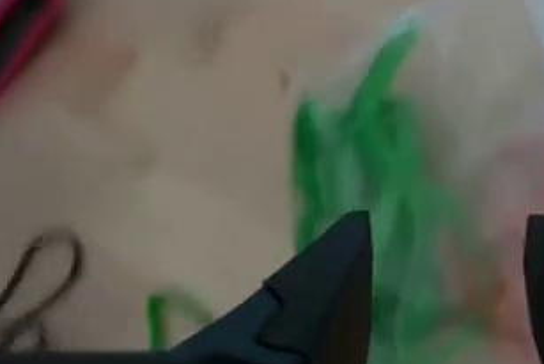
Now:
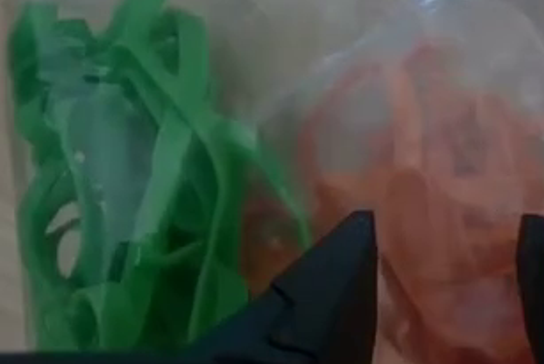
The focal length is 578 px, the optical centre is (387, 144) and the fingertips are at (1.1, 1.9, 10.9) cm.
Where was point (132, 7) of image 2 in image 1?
[364, 98]
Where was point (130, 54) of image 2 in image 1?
[362, 135]
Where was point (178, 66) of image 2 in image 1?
[396, 142]
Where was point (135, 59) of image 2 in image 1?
[367, 138]
